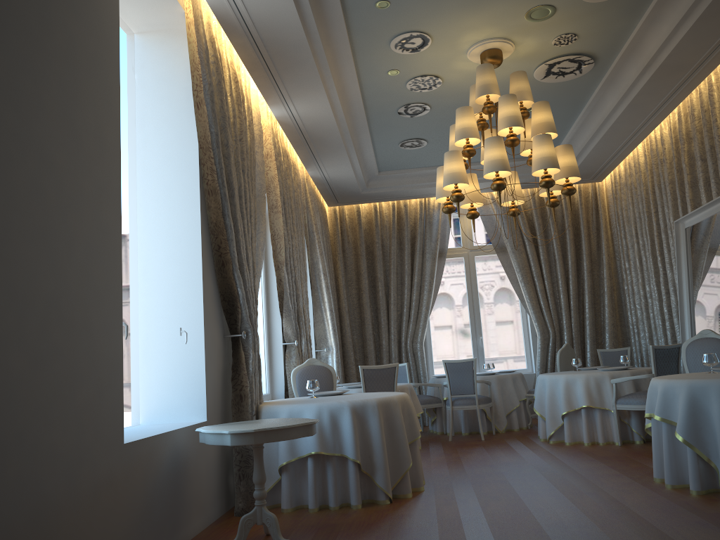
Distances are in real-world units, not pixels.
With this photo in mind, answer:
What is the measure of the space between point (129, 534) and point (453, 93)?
238 inches

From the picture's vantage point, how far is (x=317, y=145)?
8.37 metres

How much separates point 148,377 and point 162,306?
56cm

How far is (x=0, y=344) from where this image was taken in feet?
8.25

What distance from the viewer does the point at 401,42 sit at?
6.31 metres

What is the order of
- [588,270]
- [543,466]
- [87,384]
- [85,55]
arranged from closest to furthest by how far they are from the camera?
1. [87,384]
2. [85,55]
3. [543,466]
4. [588,270]

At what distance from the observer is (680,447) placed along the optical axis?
4881 millimetres

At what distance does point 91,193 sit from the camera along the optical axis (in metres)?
3.34

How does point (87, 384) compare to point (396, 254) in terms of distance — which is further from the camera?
point (396, 254)

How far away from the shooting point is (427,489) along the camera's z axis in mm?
5435

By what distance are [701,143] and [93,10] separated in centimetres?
695

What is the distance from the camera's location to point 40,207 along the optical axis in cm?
287

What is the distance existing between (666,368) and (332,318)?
4.86m

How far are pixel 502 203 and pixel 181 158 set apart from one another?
353 centimetres

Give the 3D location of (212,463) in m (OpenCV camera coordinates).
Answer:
(-1.15, 1.51, 4.87)

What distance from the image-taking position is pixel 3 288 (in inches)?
101

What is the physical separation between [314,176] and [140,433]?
20.4 feet

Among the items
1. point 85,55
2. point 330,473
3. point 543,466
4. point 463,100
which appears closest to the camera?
point 85,55

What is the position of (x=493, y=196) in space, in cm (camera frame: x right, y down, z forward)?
(243, -134, 1136)

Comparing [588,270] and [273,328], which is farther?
[588,270]

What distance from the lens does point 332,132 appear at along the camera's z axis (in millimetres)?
7935

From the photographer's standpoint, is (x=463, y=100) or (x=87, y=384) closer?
(x=87, y=384)

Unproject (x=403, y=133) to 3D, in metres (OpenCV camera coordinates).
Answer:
(0.62, -1.94, 8.87)
